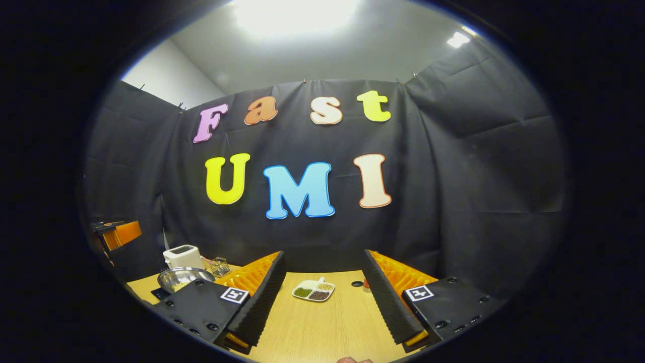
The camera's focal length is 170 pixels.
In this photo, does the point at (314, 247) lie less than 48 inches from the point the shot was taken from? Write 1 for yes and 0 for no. 1
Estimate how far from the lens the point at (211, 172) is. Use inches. Somewhere near 33.1 inches.
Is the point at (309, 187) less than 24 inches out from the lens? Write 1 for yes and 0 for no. 0
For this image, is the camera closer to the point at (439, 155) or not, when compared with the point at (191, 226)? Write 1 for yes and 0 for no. 1
